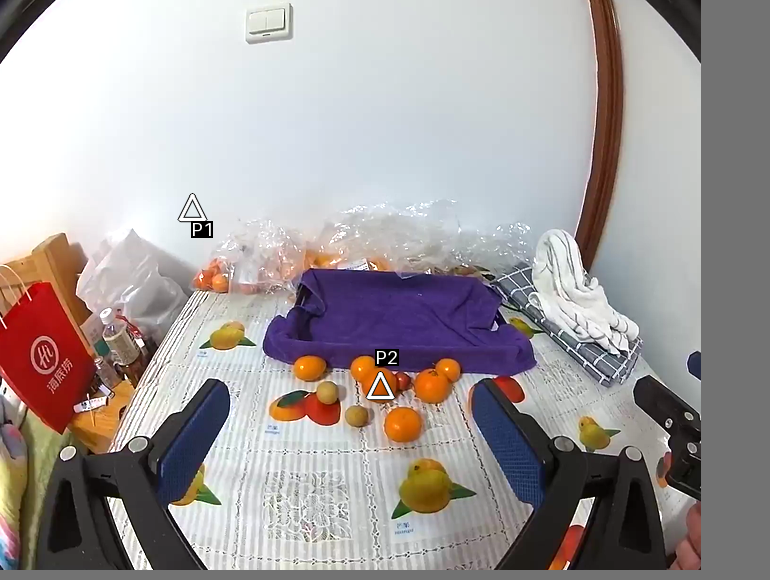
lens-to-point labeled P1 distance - 570 millimetres
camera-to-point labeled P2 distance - 316 millimetres
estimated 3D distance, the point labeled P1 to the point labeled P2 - 546 millimetres
